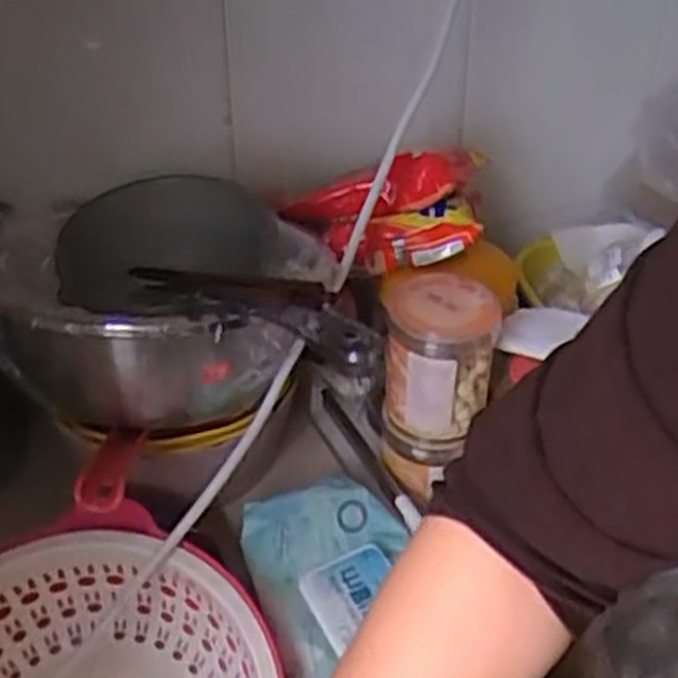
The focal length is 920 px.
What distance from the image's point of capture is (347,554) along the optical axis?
725 mm

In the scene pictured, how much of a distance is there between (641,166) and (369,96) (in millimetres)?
304

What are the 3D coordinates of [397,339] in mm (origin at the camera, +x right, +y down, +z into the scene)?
(45, 0, 717)

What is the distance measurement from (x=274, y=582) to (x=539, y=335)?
0.299m

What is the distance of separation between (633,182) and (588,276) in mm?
174

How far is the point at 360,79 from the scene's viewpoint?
976 millimetres

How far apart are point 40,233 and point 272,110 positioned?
29.8cm

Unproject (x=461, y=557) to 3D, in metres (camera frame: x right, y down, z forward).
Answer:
(0.053, 0.094, 0.405)

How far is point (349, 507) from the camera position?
0.742 meters

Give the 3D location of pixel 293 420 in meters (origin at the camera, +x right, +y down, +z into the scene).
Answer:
(-0.040, 0.071, 0.813)

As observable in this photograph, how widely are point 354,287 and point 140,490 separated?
9.52 inches

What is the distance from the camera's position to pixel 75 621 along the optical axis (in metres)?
0.721

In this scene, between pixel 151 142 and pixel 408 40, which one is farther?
pixel 151 142

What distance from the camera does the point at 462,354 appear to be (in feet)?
2.346

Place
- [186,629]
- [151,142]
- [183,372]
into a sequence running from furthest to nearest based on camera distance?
1. [151,142]
2. [186,629]
3. [183,372]

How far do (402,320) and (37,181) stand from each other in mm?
629

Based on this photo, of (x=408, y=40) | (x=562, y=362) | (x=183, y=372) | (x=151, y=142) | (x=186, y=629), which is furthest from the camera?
(x=151, y=142)

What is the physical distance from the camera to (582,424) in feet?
1.187

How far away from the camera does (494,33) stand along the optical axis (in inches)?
36.98

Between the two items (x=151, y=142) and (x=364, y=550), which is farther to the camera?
(x=151, y=142)

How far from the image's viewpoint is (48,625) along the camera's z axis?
716 mm

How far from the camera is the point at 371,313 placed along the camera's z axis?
0.828 metres

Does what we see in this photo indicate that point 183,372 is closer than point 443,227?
Yes
